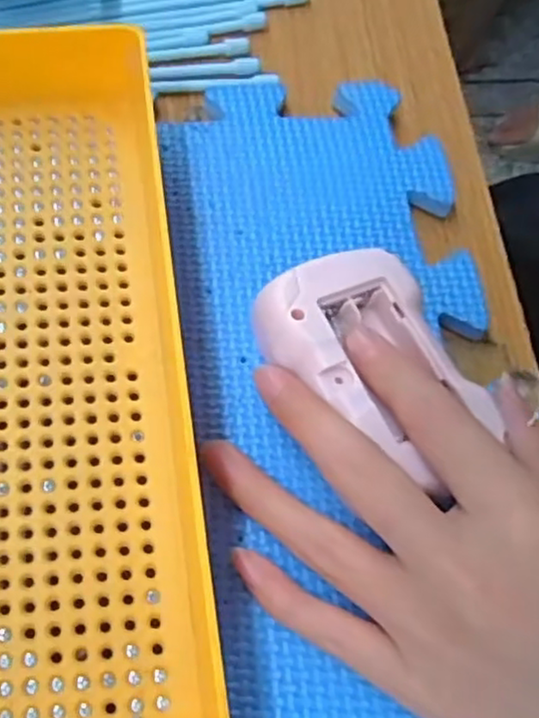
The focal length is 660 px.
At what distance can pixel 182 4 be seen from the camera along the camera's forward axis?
318mm

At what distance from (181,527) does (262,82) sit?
20.0cm

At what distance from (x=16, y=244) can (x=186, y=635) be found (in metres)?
0.143

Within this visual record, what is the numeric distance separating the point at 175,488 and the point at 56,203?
4.53 inches

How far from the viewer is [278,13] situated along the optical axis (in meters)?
0.330

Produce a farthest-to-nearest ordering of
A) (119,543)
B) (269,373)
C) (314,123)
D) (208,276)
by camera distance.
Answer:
(314,123), (208,276), (269,373), (119,543)

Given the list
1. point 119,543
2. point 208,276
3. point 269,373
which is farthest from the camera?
point 208,276

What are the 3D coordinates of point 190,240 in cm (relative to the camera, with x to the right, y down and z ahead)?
(-3.3, -4.4, 25.3)

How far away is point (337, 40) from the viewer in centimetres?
33.3

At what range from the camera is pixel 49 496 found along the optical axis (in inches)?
7.31

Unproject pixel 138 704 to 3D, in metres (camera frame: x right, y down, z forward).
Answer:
(-0.036, 0.093, 0.166)

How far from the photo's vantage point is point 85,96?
25.8 cm

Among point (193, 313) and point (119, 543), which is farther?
point (193, 313)

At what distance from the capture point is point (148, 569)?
0.183 metres

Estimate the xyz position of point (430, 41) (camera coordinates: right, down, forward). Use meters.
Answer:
(0.066, -0.142, 0.342)

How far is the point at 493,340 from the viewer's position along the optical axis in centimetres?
27.1

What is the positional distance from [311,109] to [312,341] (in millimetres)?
134

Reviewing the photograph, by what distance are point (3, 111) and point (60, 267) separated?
0.261 ft

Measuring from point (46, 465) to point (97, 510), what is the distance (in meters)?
0.021

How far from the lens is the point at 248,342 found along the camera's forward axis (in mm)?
238

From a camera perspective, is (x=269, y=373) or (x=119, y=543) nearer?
(x=119, y=543)

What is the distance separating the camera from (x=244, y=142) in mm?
280
